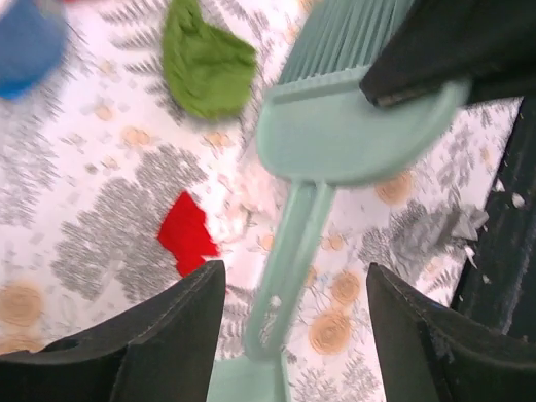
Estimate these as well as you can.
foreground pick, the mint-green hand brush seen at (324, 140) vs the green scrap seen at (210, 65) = mint-green hand brush
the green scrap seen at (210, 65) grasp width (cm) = 7.6
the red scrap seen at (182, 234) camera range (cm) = 30.9
